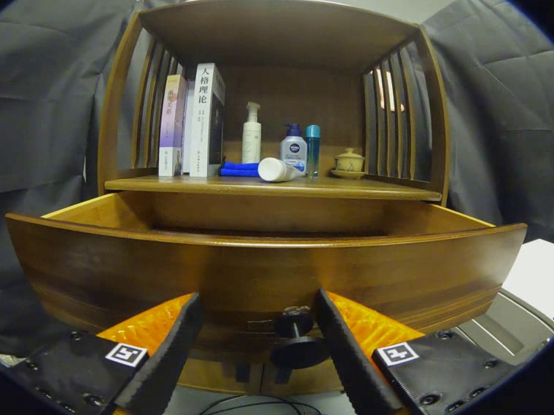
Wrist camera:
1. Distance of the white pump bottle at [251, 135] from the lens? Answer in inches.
Depth: 20.5 in.
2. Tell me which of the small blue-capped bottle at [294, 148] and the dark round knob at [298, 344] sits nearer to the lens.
That would be the dark round knob.
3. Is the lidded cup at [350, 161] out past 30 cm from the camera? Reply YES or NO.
YES
